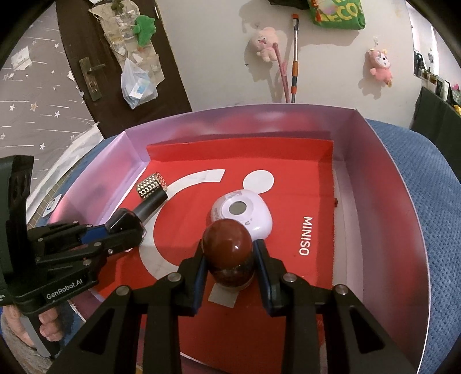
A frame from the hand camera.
Exceeds 4.8 cm in width: the brown egg-shaped bottle?
A. No
B. Yes
-> A. No
distance from camera to the brown egg-shaped bottle?
A. 13 cm
B. 9 cm
C. 6 cm
D. 19 cm
-> B. 9 cm
